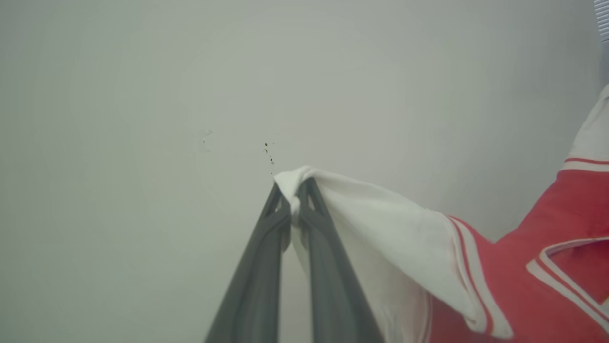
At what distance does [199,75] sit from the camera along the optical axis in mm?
365

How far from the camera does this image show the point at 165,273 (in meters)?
0.366

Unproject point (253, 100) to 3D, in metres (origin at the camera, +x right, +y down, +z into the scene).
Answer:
(-0.080, -0.104, 0.376)

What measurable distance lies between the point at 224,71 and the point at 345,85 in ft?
0.674

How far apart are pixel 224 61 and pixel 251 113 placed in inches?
3.58

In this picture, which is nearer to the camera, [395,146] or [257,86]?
[257,86]

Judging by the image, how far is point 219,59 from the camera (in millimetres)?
364

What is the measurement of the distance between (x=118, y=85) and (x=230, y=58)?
16.8 cm

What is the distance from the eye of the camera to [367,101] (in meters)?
0.431

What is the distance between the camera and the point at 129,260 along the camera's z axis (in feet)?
1.155

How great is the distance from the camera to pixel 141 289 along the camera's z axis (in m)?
0.358

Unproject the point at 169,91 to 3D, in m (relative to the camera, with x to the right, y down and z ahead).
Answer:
(-0.204, -0.113, 0.351)

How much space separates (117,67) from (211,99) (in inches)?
5.50

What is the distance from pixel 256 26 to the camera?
37.5 cm

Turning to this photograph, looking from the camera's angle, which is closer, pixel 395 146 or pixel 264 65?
pixel 264 65

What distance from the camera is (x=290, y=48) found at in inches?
15.26
